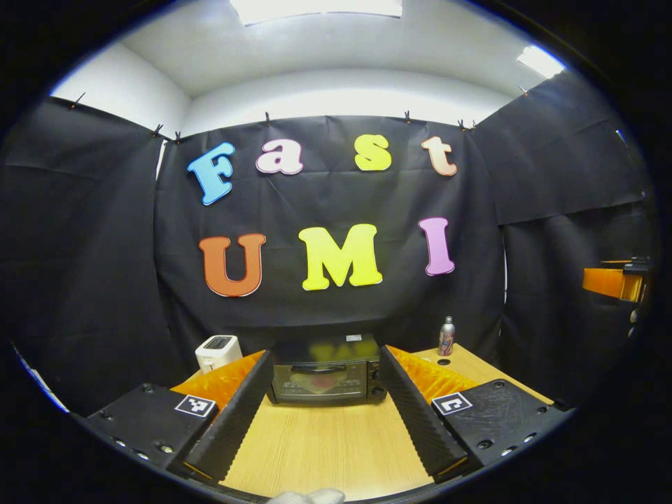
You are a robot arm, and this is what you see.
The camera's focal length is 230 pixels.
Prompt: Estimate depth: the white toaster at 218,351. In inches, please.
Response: 23.2 in

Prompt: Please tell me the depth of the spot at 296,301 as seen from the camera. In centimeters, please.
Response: 87.7 cm

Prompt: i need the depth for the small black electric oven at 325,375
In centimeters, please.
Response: 49.1 cm

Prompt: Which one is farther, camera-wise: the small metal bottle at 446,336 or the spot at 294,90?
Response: The spot at 294,90

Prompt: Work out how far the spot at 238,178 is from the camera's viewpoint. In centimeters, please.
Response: 90.5 cm

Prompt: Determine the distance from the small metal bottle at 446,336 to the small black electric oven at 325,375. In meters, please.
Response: 0.482 m

